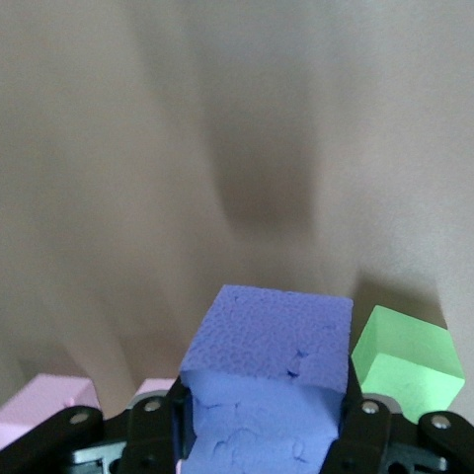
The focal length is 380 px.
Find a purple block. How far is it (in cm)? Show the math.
Location: (265, 365)
Edges: (181, 377), (346, 388)
Size in the image = √((346 − 181)² + (388 − 377)²) = 165 px
Real size ≈ 5.4 cm
Distance from the camera = focal length × real size / size in the image = 380 × 5.4 / 165 = 12.4 cm
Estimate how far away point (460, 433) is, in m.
0.102
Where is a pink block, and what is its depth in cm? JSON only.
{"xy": [49, 394], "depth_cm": 35.5}
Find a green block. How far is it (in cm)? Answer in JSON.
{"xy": [405, 359], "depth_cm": 24.1}
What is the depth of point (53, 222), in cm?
31.2
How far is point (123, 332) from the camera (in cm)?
34.4
